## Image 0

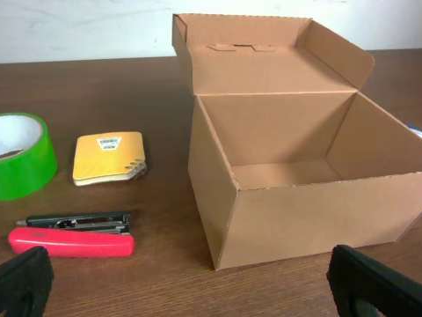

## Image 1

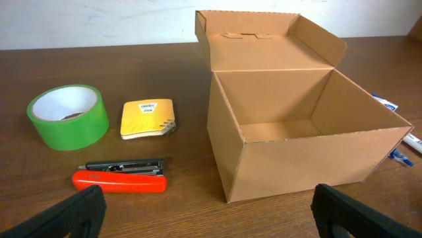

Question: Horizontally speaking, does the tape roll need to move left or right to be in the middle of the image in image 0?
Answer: Right

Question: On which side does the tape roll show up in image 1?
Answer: Left

